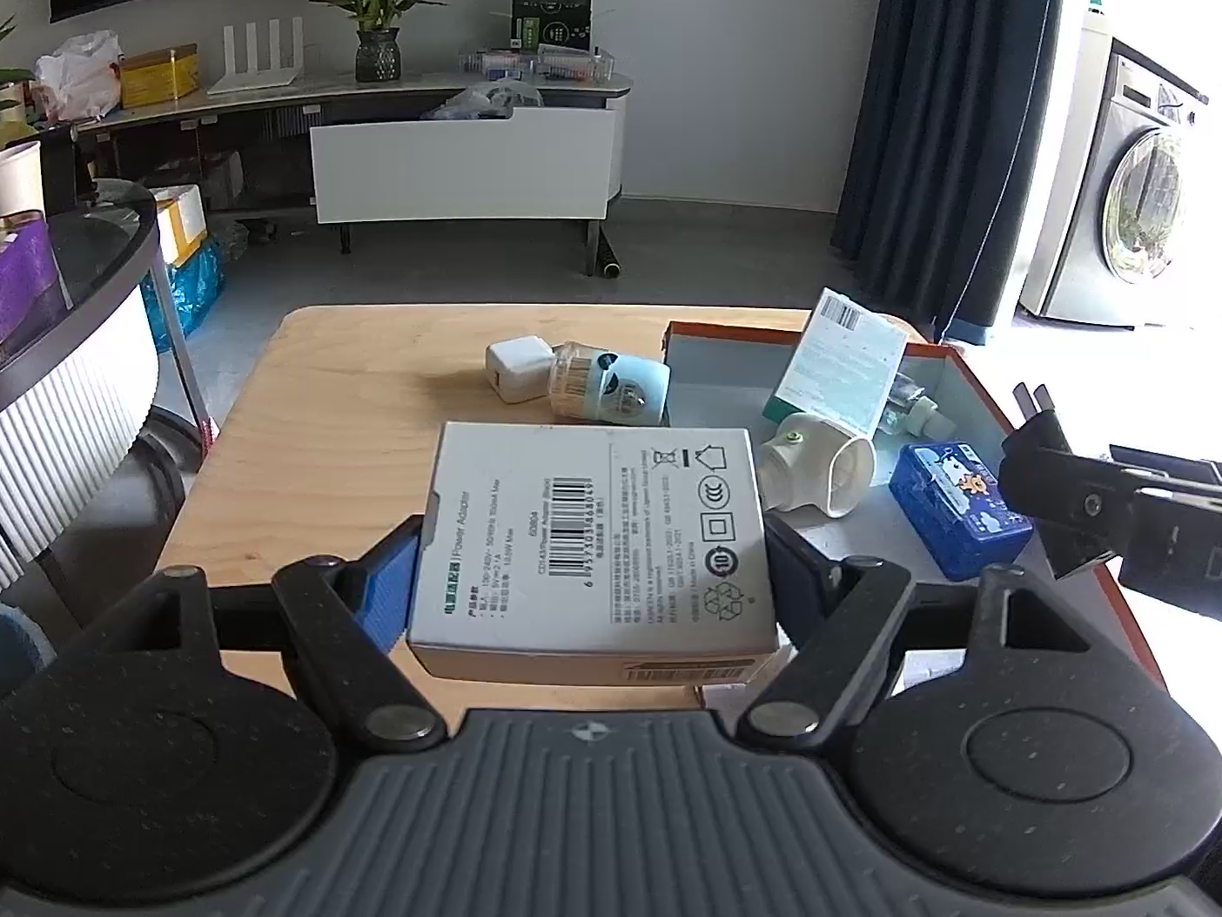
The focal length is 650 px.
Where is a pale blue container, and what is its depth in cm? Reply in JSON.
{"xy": [607, 390], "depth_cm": 37.7}
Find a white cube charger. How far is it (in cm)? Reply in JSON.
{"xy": [515, 368], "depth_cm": 40.1}
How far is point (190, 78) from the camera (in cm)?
120.5
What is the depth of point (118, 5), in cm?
110.4
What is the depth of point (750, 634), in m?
0.112
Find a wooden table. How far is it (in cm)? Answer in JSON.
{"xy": [354, 412], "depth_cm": 39.4}
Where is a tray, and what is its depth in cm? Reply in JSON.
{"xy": [976, 386], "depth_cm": 39.0}
